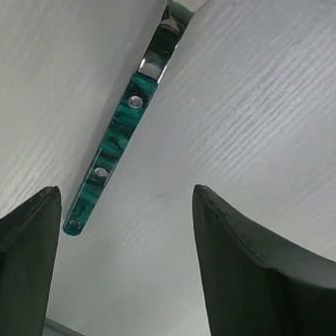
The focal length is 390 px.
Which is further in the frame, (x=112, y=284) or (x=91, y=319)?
(x=91, y=319)

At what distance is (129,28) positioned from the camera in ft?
0.54

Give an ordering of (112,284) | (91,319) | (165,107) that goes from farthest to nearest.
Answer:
(91,319) > (112,284) > (165,107)

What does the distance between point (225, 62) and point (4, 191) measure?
14.8 cm

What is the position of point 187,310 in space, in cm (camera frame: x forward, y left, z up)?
(28.7, -1.3, -10.1)

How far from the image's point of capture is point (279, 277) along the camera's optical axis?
0.228 ft

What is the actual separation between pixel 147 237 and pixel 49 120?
9.6 cm

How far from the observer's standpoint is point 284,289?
0.07 meters

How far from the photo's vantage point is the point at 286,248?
91mm

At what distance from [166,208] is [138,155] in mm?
41

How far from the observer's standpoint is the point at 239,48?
0.17 metres

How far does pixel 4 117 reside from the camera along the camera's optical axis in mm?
194

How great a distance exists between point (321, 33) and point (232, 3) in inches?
1.54

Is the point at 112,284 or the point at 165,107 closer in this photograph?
the point at 165,107

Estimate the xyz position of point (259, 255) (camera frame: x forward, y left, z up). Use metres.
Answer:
(0.086, -0.019, -0.018)

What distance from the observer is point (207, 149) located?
0.659ft

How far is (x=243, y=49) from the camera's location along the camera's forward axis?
16.9 centimetres
